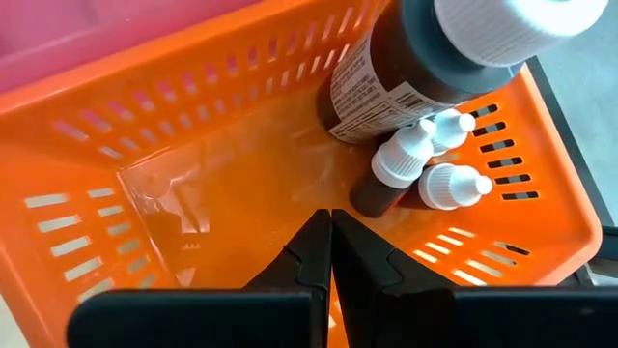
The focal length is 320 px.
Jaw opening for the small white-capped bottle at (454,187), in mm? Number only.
15
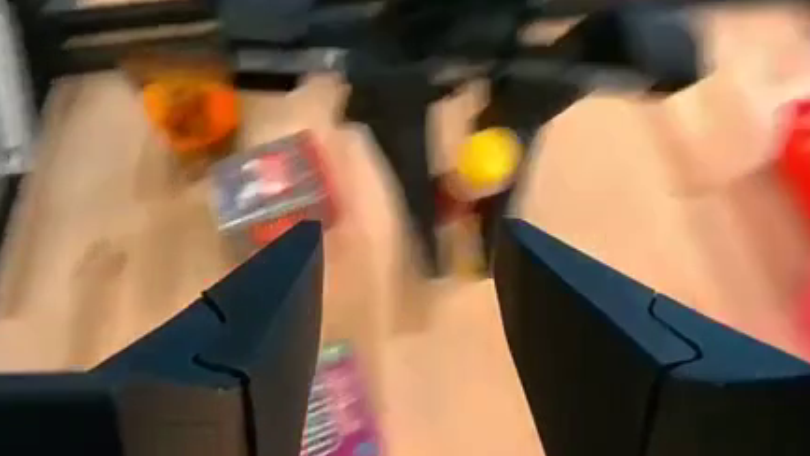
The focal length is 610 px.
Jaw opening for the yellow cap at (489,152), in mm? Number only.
20
